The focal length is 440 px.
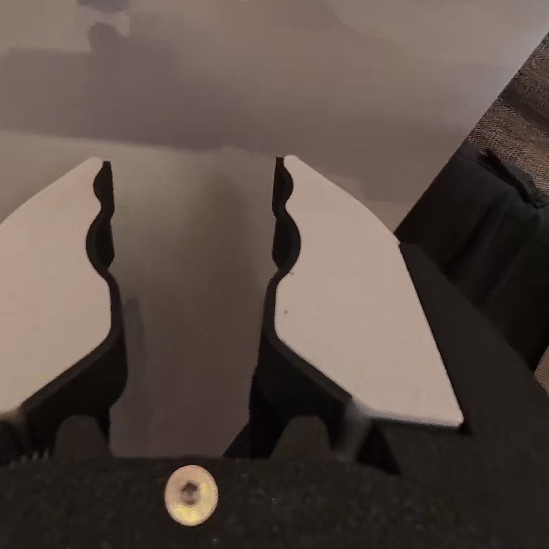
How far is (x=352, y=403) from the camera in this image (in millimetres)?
70

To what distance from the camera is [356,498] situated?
5.7 cm

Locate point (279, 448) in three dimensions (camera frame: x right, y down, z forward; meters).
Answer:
(0.000, 0.022, 0.063)

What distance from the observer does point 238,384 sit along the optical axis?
0.630 feet

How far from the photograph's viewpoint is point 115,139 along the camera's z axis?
20.0 cm

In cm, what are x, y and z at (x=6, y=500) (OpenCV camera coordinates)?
(-3.0, 2.5, 4.9)

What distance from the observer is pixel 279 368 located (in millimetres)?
76

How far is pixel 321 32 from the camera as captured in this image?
244 mm

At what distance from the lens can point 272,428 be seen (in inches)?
7.71

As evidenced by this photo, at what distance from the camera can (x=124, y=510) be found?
2.02 inches

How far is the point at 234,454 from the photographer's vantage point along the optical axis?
204mm
